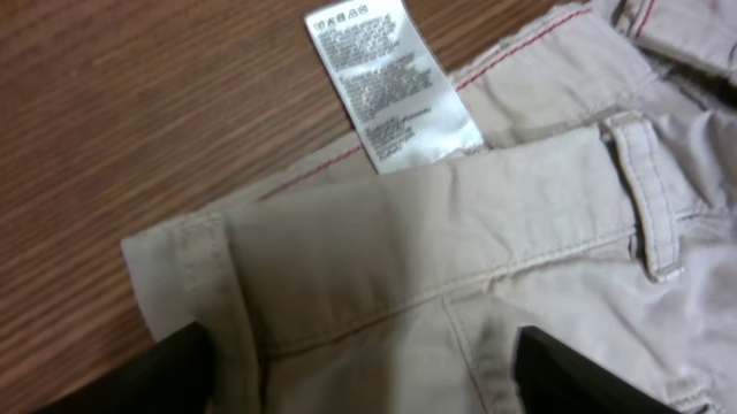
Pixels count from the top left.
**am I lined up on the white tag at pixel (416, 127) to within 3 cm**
no

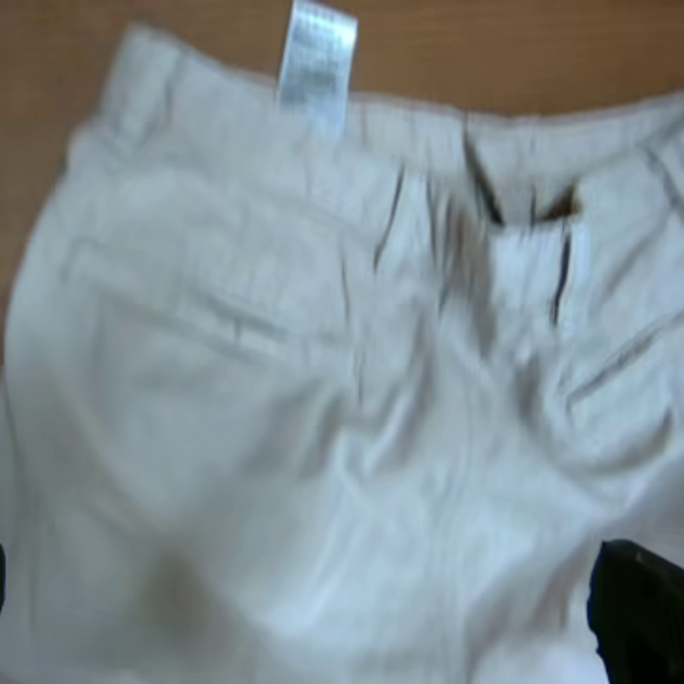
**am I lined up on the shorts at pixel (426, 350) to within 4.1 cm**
no

